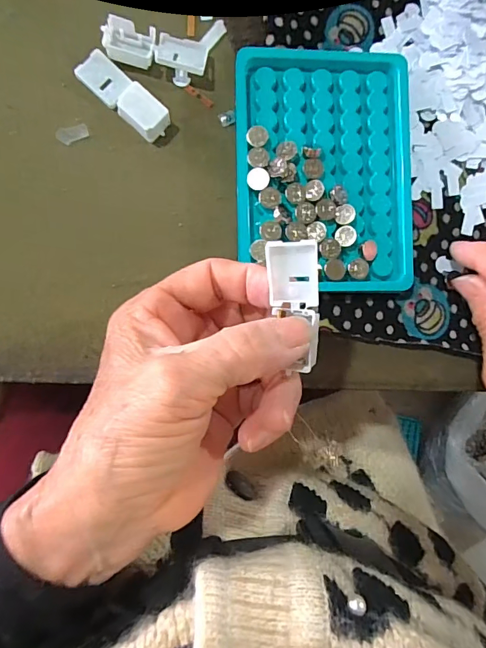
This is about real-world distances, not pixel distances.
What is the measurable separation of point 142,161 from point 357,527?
25.5 centimetres

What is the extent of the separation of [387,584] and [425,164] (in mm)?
224

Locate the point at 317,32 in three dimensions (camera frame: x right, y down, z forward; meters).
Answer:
(0.043, -0.168, 0.245)

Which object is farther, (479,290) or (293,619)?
(479,290)

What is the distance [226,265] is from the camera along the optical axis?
0.596 ft

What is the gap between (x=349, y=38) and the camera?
0.247 metres

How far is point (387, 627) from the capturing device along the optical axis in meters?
0.165

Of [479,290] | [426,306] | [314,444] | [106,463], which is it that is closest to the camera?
[106,463]

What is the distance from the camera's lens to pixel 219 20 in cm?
24.5

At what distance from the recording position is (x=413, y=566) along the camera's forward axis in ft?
0.904

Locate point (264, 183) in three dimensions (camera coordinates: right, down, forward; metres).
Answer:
(0.011, -0.074, 0.224)

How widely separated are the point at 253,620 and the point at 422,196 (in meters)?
0.229

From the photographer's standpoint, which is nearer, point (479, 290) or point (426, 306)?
point (479, 290)

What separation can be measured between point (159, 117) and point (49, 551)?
211mm

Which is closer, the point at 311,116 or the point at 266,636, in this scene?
the point at 266,636

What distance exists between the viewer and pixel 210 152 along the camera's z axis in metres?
0.242

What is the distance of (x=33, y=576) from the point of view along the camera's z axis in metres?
0.164

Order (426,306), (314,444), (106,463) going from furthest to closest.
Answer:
(314,444)
(426,306)
(106,463)

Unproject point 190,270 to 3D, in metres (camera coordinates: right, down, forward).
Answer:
(-0.023, -0.023, 0.184)

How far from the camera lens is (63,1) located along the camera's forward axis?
9.56 inches

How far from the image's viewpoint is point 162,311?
0.175 meters

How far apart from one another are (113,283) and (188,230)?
5.2 centimetres

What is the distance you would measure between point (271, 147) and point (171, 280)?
0.332 feet
